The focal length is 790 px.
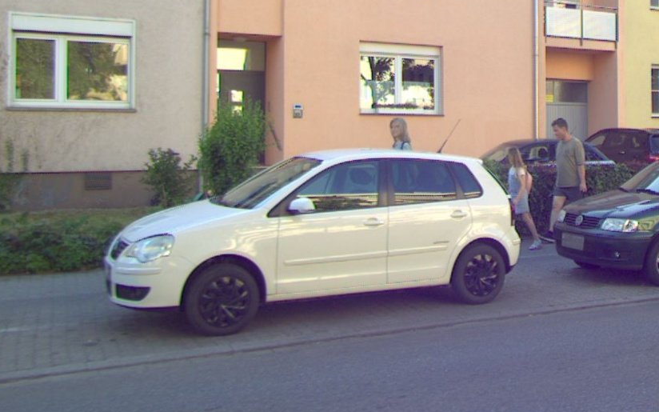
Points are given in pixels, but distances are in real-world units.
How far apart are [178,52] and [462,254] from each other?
11.5 m

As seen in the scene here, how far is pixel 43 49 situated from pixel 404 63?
9.12 metres

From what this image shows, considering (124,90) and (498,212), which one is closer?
(498,212)

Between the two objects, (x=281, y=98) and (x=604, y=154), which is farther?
(x=281, y=98)

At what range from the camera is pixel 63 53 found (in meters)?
21.0

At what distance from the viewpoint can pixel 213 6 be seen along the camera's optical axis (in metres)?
17.9

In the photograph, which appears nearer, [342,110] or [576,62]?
[342,110]

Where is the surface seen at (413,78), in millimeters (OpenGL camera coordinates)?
(2078, 3061, -19619)

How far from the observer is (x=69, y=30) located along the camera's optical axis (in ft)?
56.5

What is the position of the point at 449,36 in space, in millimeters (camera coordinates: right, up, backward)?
(3005, 4091, -19525)

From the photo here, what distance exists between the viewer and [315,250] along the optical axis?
7102mm

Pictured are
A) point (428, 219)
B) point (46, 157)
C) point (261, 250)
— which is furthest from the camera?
point (46, 157)

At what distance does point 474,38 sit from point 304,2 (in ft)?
14.7

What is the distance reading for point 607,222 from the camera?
8.41 meters

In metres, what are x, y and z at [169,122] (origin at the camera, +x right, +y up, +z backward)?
(-3.29, 1.73, -17.78)

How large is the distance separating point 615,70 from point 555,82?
3.16 m

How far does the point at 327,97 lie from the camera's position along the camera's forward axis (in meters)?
18.7

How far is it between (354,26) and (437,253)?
1205cm

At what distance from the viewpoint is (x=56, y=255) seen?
33.7ft

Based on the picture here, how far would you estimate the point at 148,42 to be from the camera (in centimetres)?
1754

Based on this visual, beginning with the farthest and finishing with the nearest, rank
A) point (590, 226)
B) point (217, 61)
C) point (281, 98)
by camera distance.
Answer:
point (217, 61) → point (281, 98) → point (590, 226)

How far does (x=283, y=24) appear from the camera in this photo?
18.3m

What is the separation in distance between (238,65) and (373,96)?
3301 millimetres
